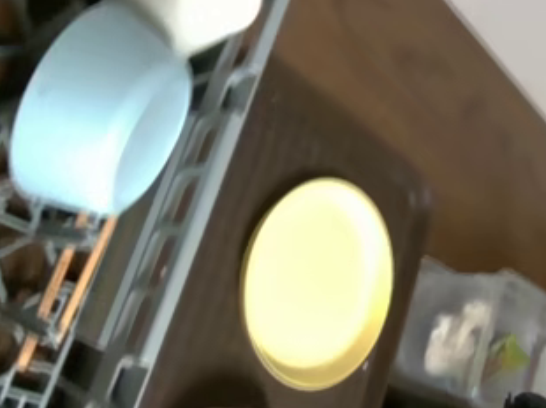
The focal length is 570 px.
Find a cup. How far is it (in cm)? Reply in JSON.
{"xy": [104, 101], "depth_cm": 27.4}
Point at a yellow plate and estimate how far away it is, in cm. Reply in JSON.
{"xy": [319, 252], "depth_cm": 52.5}
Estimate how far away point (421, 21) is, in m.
0.621
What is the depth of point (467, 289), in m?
0.591
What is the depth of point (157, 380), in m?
0.431
